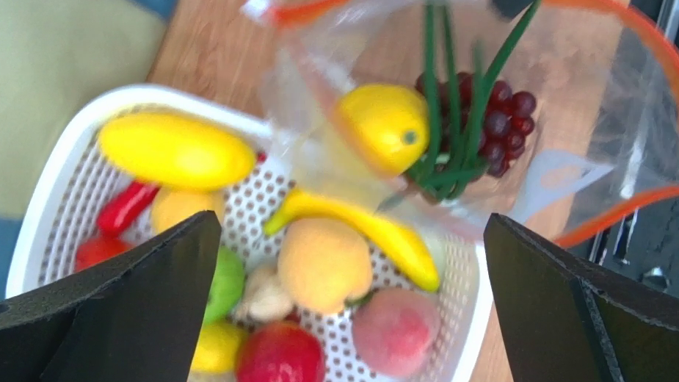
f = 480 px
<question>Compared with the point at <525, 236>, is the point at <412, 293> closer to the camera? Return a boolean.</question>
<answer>false</answer>
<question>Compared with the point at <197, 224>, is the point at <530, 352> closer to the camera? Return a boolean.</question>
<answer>true</answer>
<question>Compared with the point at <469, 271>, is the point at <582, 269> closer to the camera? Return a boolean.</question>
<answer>true</answer>
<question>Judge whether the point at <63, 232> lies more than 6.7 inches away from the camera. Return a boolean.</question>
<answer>true</answer>
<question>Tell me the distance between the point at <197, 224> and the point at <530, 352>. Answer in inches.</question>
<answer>3.6</answer>
